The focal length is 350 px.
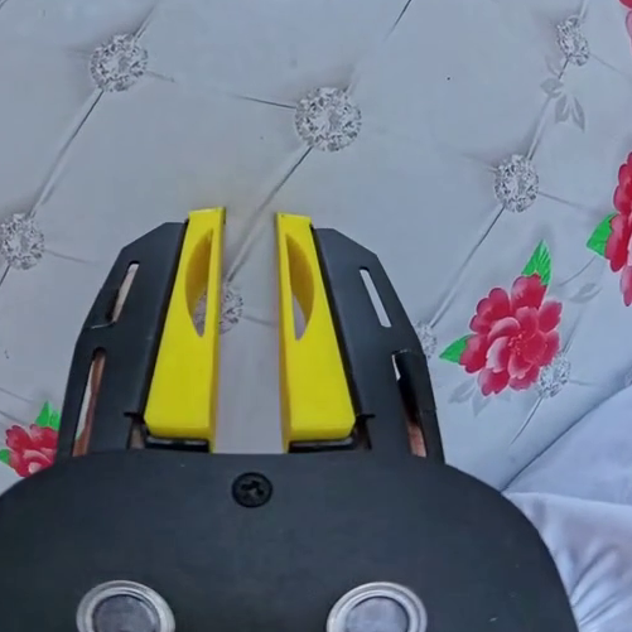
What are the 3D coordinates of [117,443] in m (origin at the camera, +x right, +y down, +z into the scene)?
(-0.036, 0.027, 0.061)

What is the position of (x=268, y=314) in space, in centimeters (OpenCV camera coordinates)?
(-2.4, 0.0, 17.7)

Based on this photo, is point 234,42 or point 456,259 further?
point 456,259

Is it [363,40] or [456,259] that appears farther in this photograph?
[456,259]

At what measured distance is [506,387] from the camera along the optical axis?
0.715 feet

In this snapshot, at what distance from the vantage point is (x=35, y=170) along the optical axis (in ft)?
0.442

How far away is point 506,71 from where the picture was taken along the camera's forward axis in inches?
6.05

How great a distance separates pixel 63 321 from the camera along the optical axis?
0.535 ft

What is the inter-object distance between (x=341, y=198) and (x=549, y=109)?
0.472 feet

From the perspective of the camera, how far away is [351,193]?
0.537 feet

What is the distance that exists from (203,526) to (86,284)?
0.155m

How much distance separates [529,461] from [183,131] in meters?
0.325

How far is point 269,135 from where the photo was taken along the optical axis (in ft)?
0.488

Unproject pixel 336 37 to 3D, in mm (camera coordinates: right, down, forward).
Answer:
(15, -133, 137)

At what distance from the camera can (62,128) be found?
130 millimetres

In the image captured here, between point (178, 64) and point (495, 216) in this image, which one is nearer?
point (178, 64)

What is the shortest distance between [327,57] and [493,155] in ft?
0.341

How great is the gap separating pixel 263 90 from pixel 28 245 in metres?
0.151

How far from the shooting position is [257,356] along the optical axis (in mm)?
184

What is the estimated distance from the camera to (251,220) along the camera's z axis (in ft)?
0.527

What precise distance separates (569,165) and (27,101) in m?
0.320
